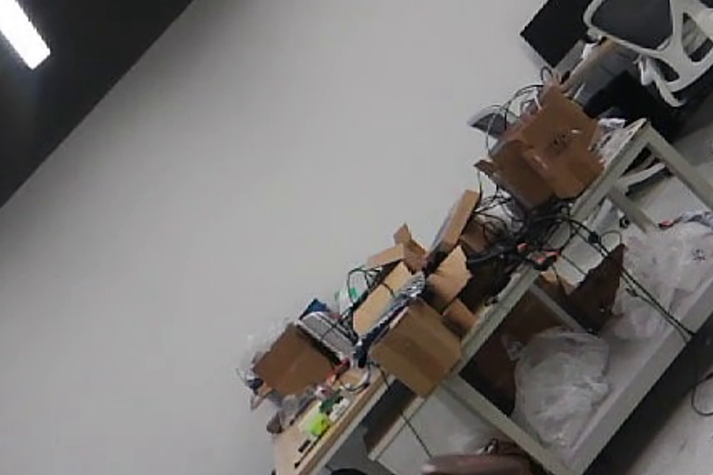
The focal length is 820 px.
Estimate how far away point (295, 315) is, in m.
3.88
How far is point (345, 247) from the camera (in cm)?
390.0
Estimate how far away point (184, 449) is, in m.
3.75
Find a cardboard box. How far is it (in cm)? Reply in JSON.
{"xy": [417, 349], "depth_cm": 240.7}
